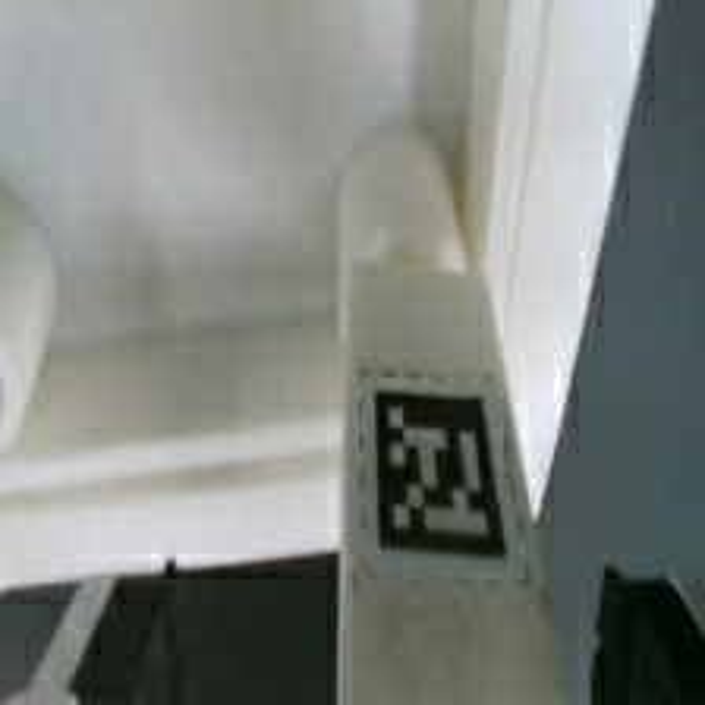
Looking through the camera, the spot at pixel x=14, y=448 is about 0.14 meters away.
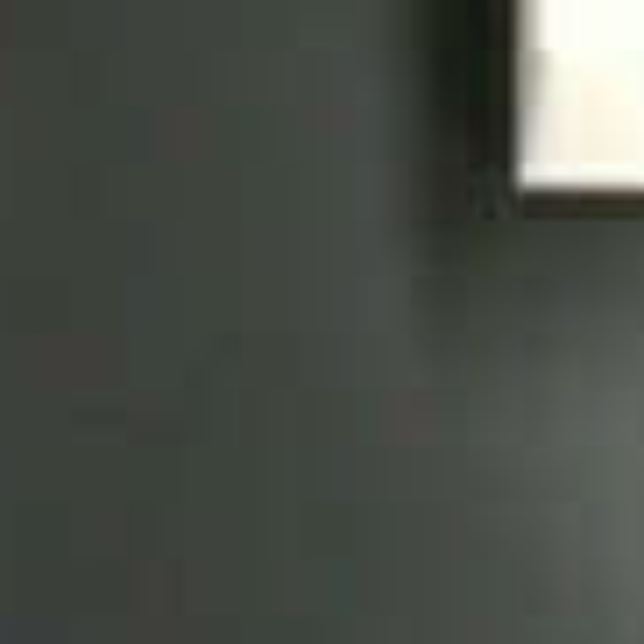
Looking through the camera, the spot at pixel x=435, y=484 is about 0.14 meters away.
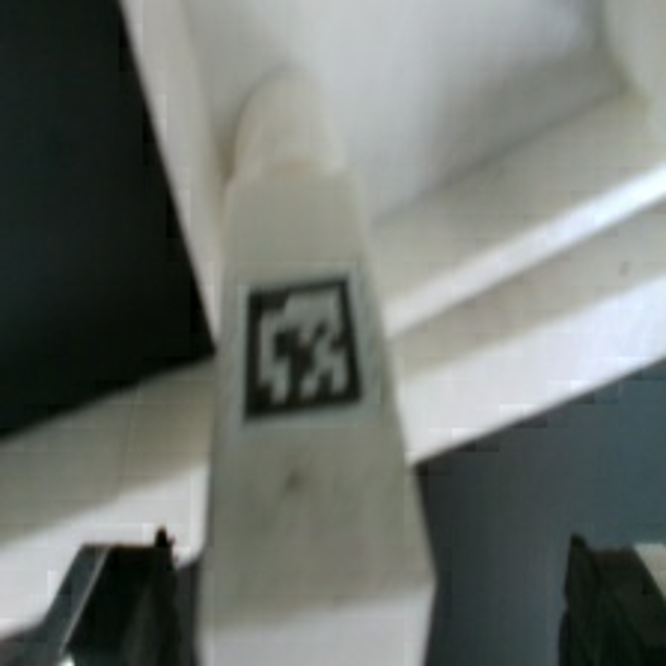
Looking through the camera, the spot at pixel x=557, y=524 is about 0.23 meters away.
